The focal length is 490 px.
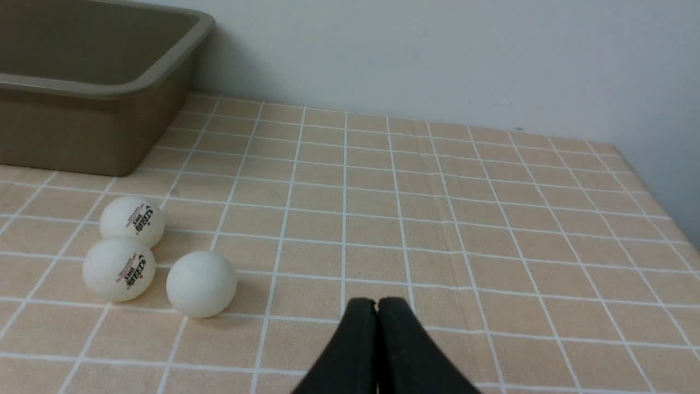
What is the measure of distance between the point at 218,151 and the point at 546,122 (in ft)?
1.217

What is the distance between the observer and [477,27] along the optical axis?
0.524m

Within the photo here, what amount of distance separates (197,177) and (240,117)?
124mm

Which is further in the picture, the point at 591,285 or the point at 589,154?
the point at 589,154

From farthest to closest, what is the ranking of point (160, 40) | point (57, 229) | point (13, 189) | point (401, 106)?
point (401, 106)
point (160, 40)
point (13, 189)
point (57, 229)

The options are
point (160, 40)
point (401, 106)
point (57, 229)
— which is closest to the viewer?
point (57, 229)

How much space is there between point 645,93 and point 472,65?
0.199m

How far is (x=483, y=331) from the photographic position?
12.78 inches

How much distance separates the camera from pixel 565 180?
0.503 metres

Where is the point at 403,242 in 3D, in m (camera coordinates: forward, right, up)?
(0.390, 0.034, -0.029)

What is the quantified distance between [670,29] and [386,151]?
0.322 meters

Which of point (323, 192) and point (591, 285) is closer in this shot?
point (591, 285)

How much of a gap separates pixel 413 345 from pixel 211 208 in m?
0.333

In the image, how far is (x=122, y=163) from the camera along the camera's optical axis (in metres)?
0.407

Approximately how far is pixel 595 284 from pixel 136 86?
366mm

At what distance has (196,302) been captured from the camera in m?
0.285

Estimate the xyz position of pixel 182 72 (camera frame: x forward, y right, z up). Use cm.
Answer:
(49.1, -17.5, 13.1)

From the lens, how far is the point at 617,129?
58.2 centimetres

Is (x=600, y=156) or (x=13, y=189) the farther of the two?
(x=600, y=156)

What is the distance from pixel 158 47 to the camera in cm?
52.7

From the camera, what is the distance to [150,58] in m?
0.533

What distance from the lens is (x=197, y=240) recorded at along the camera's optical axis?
36.3 centimetres

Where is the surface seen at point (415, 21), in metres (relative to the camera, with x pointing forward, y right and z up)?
(0.523, 0.057, 0.194)
